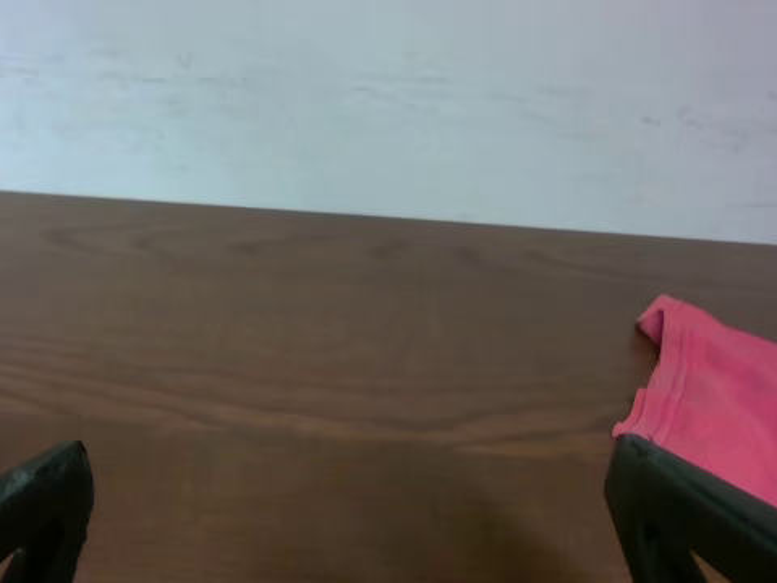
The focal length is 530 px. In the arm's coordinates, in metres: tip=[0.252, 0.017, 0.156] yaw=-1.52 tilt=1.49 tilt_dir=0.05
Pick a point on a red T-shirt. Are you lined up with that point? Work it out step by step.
Red T-shirt: at (738, 405)
Going straight down, the gripper lands: below the image
Gap right in the image ≈ 0.267 m
Gap up in the image ≈ 0.205 m
Image right, in the arm's axes = (cos(yaw), sin(yaw)) = (cos(-1.52), sin(-1.52)) = (0.051, -0.999)
Image up, in the arm's axes = (-sin(yaw), cos(yaw)) = (0.999, 0.051)
Move = gap right × image right + gap up × image up = 0.267 × (0.051, -0.999) + 0.205 × (0.999, 0.051) = (0.218, -0.256) m
New position = tip + move = (0.252, 0.017) + (0.218, -0.256) = (0.470, -0.239) m
Distance to move = √(0.218² + (-0.256)²) = 0.336 m
Lined up (within 0.02 m)? 0.336 ≥ 0.02, so no
